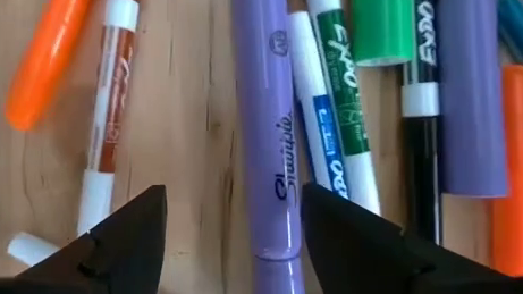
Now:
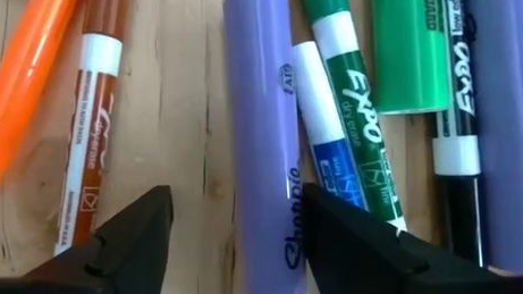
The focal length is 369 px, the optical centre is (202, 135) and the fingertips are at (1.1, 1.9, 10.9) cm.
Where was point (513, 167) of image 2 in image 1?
[466, 109]
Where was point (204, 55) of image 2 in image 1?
[208, 15]
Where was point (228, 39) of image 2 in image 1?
[234, 9]
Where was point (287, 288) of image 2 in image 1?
[279, 216]
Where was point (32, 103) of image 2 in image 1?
[65, 54]
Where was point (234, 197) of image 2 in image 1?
[233, 137]
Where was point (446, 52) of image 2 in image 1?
[411, 11]
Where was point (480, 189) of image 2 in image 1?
[438, 127]
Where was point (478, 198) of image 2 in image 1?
[436, 135]
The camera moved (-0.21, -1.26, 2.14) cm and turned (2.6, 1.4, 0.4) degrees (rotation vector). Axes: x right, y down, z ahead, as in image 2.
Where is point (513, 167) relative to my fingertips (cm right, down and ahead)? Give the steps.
Match in image 1: (466, 109)
Lens distortion: small
Corrected for the turn = (466, 109) rotated by (-2.6, -1.4, -0.4) degrees = (452, 124)
Shift in x = 452 - 513 = -61 px
Pixels from centre = 452 - 202 = 250 px
Depth = (focal length * move right - pixels from centre * move ahead) / shift = (369 * (-0.21) - 250 * 2.14) / (-61) = (-77.49 - 535) / (-61) = -612.49 / (-61) = 10.0 cm
Right of the camera = (x - centre x) * depth / focal length = (513 - 202) * 10.0 / 369 = 8.4 cm
Down from the camera = (y - centre y) * depth / focal length = (167 - 135) * 10.0 / 369 = 0.9 cm
From the fingertips = (right, down, depth) - fingertips = (8.4, 0.9, 10.0) - (1.1, 1.9, 10.9) = (7.3, -1.0, -0.9) cm
If I closed now, would that point be between the fingertips? no
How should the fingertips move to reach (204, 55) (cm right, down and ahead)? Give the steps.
Match in image 1: (208, 15)
Lens distortion: small
Corrected for the turn = (208, 15) rotated by (-2.6, -1.4, -0.4) degrees = (198, 33)
Shift in y = 33 - 55 = -22 px
Pixels from centre = 33 - 135 = -102 px
Depth = (focal length * move down - pixels from centre * move ahead) / shift = (369 * (-1.26) - (-102) * 2.14) / (-22) = (-464.94 - (-218.28)) / (-22) = -246.66 / (-22) = 11.2 cm
Right of the camera = (x - centre x) * depth / focal length = (204 - 202) * 11.2 / 369 = 0.1 cm
Down from the camera = (y - centre y) * depth / focal length = (55 - 135) * 11.2 / 369 = -2.4 cm
From the fingertips = (right, down, depth) - fingertips = (0.1, -2.4, 11.2) - (1.1, 1.9, 10.9) = (-1.0, -4.3, 0.3) cm
If I closed now, would that point be between the fingertips? no
